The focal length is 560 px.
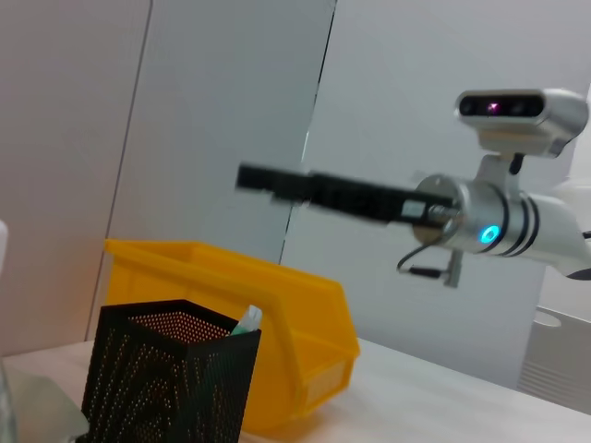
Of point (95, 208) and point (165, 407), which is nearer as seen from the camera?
point (165, 407)

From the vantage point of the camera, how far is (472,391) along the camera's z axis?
718 millimetres

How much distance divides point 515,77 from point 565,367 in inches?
43.09

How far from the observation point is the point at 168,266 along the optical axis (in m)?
0.485

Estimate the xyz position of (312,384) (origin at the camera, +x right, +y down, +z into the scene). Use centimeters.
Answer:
(1.9, 12.9, 45.4)

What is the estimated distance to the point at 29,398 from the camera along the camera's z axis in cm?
33.6

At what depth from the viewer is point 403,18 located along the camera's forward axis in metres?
0.895

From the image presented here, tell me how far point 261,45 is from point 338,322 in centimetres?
40.8

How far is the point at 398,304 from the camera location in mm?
898

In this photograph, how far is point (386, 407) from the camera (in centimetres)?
59.7

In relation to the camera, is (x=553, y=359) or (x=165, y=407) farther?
(x=553, y=359)

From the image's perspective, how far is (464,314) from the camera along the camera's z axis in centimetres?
86.9

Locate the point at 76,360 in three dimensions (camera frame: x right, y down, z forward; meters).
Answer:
(-0.203, 0.130, 0.541)

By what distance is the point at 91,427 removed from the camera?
1.101 feet

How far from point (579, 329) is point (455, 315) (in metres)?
0.927

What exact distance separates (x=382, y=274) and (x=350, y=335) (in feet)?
1.199

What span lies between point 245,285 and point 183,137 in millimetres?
275

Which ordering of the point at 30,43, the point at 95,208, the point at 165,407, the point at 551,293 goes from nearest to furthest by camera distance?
the point at 165,407 → the point at 30,43 → the point at 95,208 → the point at 551,293

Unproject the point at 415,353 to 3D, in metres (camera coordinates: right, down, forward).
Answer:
(0.199, 0.204, 0.892)

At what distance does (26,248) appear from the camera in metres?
0.509

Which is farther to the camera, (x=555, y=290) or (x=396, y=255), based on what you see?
(x=555, y=290)

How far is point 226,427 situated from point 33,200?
28.5 cm

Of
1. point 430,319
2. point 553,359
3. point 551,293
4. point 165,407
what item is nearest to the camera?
point 165,407
